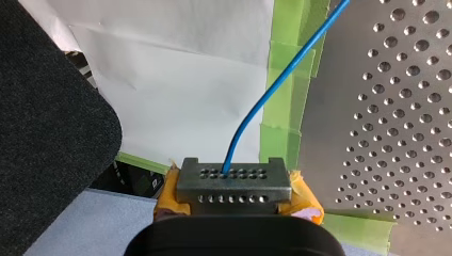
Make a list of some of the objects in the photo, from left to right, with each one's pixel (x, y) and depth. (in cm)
- black fabric object: [58, 133], 42.2 cm
- green tape: [122, 157], 49.7 cm
- green tape: [274, 141], 34.7 cm
- green tape: [277, 111], 31.8 cm
- green tape: [288, 15], 25.2 cm
- green tape: [371, 235], 37.3 cm
- perforated metal plate: [376, 129], 28.5 cm

